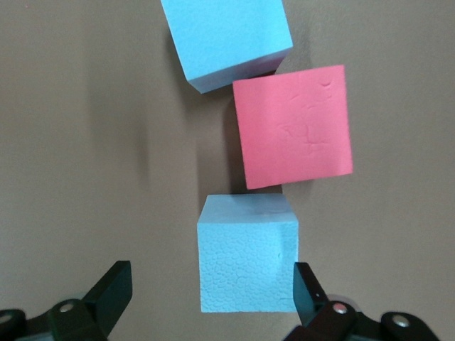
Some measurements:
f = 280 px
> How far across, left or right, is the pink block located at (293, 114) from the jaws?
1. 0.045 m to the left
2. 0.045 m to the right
2.
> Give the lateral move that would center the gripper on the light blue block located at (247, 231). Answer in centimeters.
2.0 cm to the right
